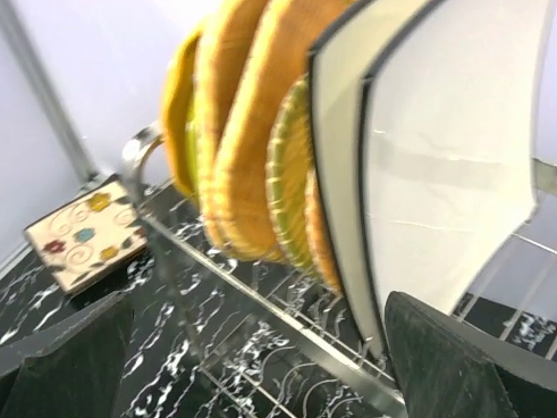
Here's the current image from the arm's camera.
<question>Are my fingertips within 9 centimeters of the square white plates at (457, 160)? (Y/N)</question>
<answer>N.</answer>
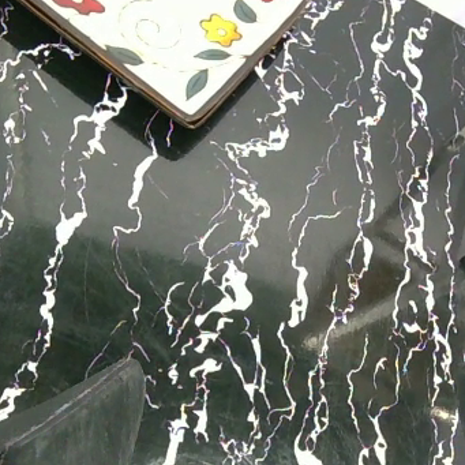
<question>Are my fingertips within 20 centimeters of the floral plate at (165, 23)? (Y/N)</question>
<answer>N.</answer>
